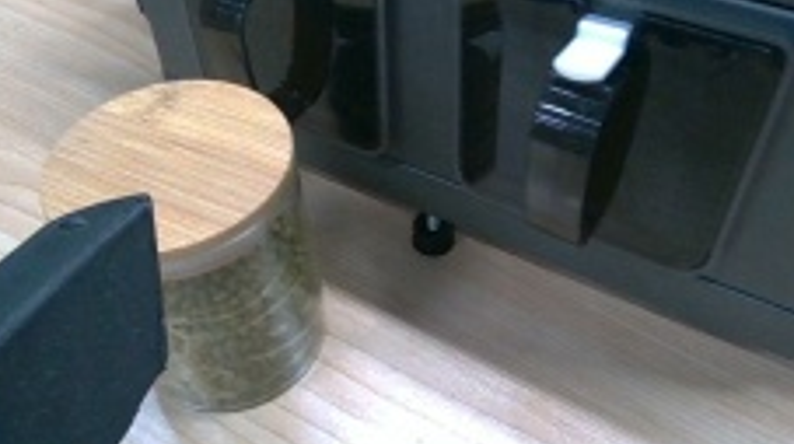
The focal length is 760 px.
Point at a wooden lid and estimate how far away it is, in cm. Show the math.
Position in the image: (187, 145)
Edges: (47, 169), (292, 169)
Apparent size = 292 - 47 = 245 px
Actual size ≈ 6.6 cm
Distance from the camera = focal length × actual size / apparent size = 760 × 6.6 / 245 = 20.5 cm
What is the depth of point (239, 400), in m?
0.239
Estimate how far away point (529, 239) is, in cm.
25.7
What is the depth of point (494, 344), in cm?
25.9
